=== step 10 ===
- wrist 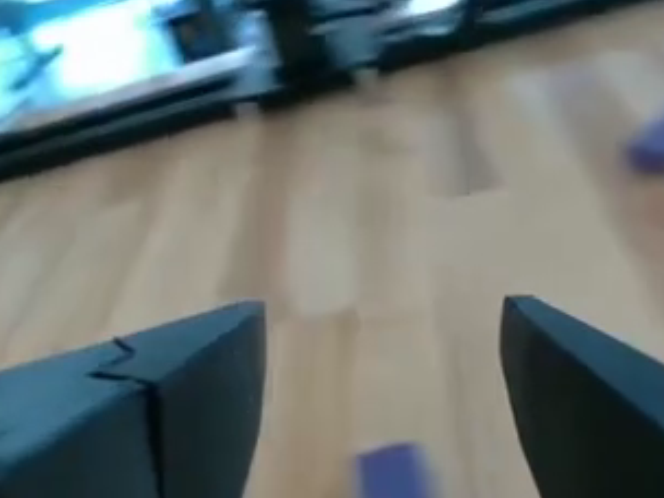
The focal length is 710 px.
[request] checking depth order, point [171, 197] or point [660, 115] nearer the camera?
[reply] point [660, 115]
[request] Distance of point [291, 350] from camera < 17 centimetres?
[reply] no
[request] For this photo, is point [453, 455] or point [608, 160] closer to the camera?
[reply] point [453, 455]
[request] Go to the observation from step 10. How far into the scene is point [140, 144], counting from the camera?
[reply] 64.5 centimetres
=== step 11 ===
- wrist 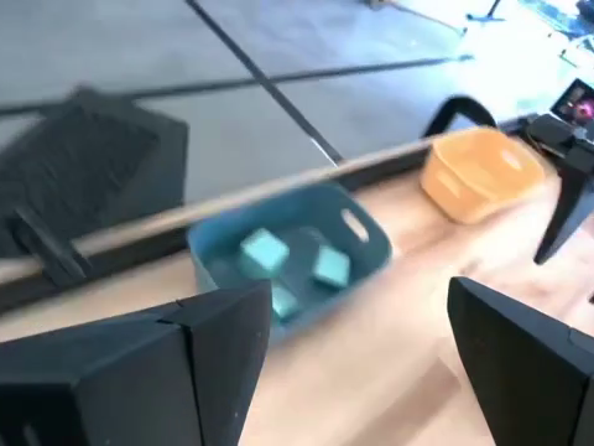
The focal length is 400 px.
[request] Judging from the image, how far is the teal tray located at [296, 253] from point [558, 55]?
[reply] 453.5 centimetres
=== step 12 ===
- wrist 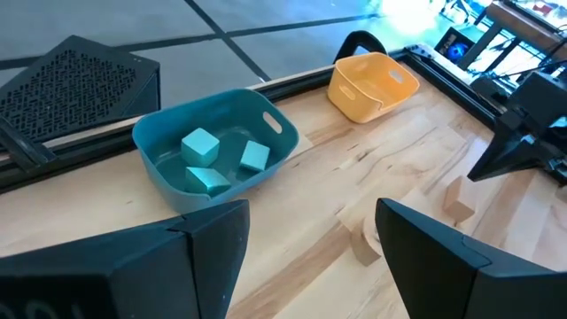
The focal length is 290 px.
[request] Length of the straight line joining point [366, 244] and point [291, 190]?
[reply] 10.5 centimetres
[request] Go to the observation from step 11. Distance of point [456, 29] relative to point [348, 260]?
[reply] 399.7 centimetres
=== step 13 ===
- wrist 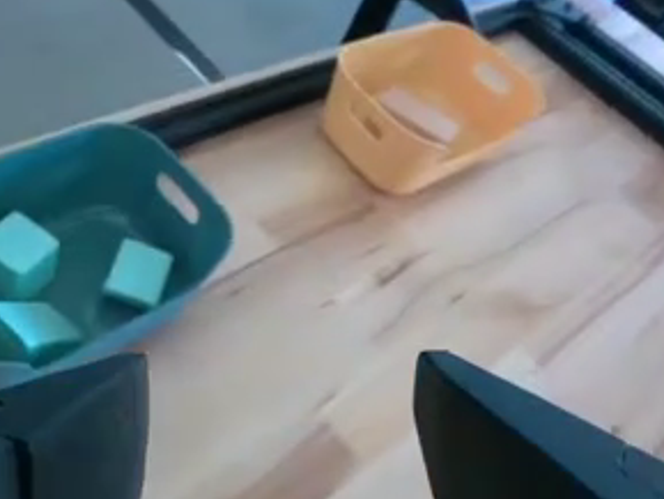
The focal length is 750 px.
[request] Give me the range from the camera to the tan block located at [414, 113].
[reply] 54.8 centimetres
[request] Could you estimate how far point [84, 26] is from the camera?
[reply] 185.8 centimetres
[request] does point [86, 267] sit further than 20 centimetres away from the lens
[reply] yes
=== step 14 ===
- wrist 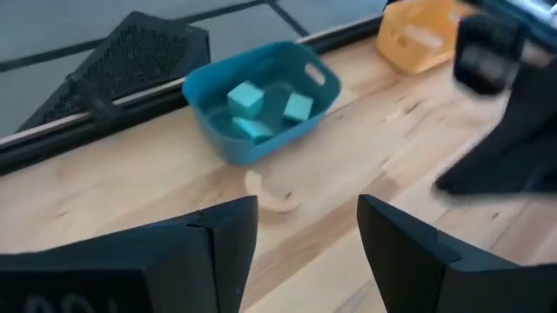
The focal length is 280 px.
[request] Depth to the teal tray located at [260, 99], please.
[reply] 32.2 centimetres
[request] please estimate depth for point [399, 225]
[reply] 7.7 centimetres
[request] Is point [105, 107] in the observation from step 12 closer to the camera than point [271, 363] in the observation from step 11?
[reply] no
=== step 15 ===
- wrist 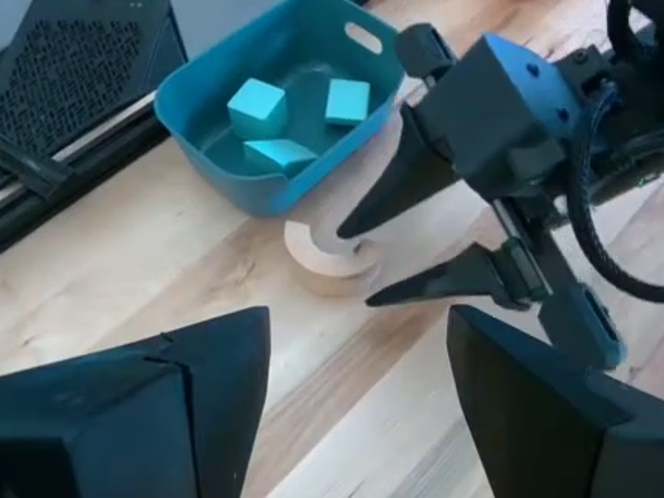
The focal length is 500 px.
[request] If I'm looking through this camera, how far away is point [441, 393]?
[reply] 28.1 centimetres
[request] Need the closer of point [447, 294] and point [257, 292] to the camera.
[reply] point [447, 294]
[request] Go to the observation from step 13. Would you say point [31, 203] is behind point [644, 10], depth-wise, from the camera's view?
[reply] no
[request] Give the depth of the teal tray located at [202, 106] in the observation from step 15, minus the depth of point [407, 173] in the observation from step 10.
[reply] -12.7 centimetres
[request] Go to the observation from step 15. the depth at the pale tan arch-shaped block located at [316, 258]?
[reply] 30.1 centimetres
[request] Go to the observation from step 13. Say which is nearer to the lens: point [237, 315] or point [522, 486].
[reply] point [522, 486]
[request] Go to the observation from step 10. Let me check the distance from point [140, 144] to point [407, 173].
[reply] 29.3 centimetres
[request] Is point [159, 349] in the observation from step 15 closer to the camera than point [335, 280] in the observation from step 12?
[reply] yes
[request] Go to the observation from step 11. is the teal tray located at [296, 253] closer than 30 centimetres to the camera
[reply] no
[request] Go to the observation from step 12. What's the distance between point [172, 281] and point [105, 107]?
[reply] 76.7 centimetres
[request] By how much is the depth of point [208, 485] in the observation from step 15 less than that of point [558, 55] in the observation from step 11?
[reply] 367.1 centimetres
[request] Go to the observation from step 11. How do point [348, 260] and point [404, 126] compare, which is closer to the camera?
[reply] point [348, 260]
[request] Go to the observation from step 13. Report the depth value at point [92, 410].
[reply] 7.9 centimetres
